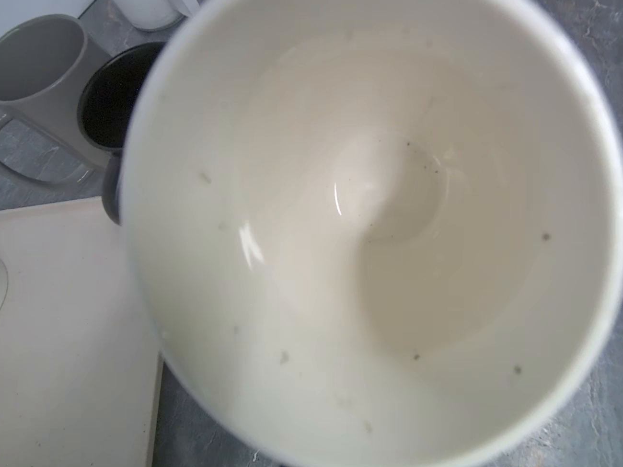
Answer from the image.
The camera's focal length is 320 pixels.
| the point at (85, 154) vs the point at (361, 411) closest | The point at (361, 411) |
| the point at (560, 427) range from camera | 199 mm |
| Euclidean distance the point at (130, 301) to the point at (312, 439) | 279 mm |
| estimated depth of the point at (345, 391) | 76 mm |
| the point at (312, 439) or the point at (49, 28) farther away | The point at (49, 28) |
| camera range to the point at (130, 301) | 299 mm |
